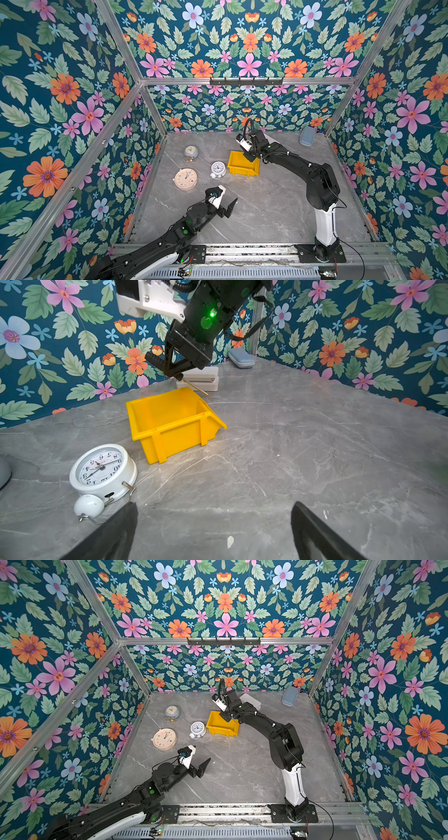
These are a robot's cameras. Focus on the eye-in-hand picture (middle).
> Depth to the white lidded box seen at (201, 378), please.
51.7 centimetres
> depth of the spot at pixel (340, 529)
22.0 centimetres
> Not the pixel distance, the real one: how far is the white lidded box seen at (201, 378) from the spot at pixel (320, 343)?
48.3 centimetres
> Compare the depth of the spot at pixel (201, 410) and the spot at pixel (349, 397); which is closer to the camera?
the spot at pixel (201, 410)
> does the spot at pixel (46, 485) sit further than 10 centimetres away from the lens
yes
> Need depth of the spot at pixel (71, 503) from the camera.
25.1 centimetres
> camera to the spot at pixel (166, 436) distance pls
28.9 centimetres
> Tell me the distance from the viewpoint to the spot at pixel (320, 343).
60.1 centimetres
